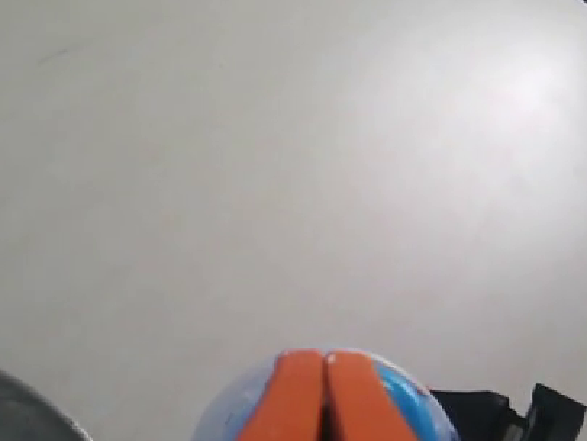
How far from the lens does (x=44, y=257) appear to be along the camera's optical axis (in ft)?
1.206

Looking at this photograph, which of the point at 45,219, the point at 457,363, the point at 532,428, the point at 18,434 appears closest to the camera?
the point at 532,428

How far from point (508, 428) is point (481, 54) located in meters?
0.388

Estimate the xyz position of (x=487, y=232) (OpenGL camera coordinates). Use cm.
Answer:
(13.1, -0.8, -47.6)

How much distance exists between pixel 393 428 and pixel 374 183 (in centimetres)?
37.6

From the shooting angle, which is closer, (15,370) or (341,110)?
(15,370)

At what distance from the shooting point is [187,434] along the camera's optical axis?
34.9cm

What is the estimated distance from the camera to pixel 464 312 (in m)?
0.439

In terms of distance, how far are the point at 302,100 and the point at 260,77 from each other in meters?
0.031

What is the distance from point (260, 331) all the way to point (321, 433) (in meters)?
0.290

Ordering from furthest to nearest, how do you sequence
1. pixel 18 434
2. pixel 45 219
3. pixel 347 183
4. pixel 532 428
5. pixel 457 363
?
pixel 347 183 → pixel 457 363 → pixel 45 219 → pixel 18 434 → pixel 532 428

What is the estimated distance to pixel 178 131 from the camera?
0.431 m

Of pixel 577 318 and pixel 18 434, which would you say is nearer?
pixel 18 434

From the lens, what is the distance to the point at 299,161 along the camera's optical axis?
0.451 meters

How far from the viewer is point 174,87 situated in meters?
0.445

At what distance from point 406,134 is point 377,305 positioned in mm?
135

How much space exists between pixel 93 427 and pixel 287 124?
0.221m

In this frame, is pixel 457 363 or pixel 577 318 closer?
pixel 457 363

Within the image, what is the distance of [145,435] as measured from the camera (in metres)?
0.343

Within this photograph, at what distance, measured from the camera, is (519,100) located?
550 mm

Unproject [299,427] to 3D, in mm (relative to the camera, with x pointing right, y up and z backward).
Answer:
(1, -26, -91)

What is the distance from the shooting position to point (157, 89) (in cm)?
44.0

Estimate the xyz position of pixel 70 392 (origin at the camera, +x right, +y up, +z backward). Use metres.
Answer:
(-0.104, -0.081, -0.341)
